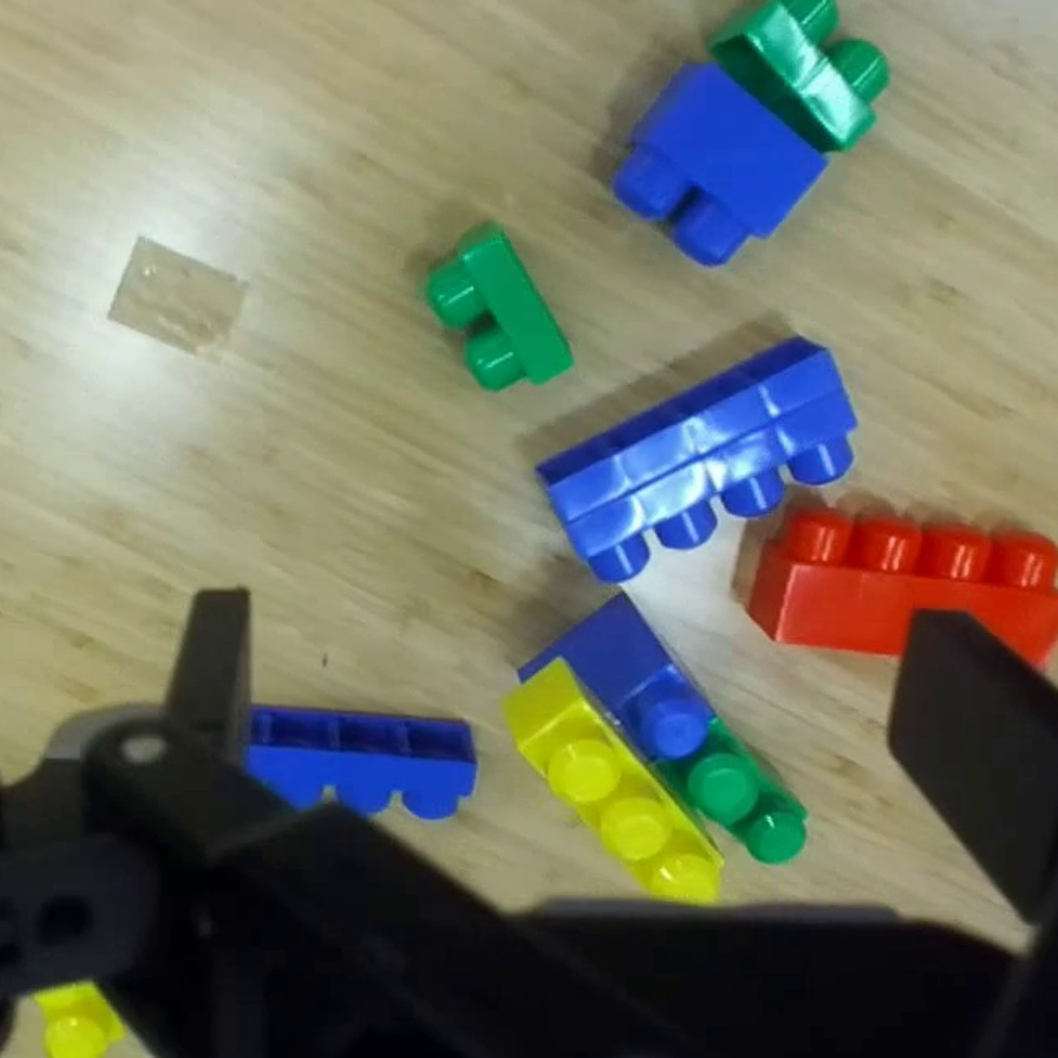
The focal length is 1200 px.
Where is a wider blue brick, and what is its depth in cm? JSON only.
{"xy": [696, 455], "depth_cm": 49.7}
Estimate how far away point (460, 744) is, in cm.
54.5
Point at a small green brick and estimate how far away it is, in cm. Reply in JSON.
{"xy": [486, 300], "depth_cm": 47.4}
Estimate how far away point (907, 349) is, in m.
0.521
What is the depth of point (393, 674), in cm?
55.4
